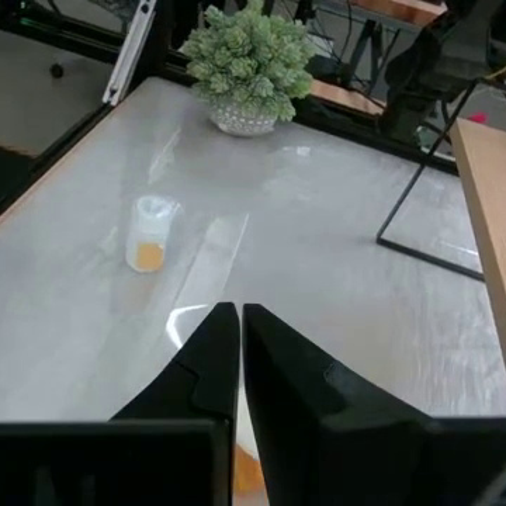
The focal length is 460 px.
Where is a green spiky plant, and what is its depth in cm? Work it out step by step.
Pixel: (250, 54)
Endpoints: (183, 46), (305, 65)
Span in pixels = sqrt((305 - 183)^2 + (65 - 46)^2) = 123 px
Actual span: about 14.1 cm
Distance = focal length * actual span / span in pixels = 460 * 14.1 / 123 = 52.7 cm
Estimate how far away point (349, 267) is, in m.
0.443
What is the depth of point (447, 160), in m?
0.618
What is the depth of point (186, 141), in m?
0.552
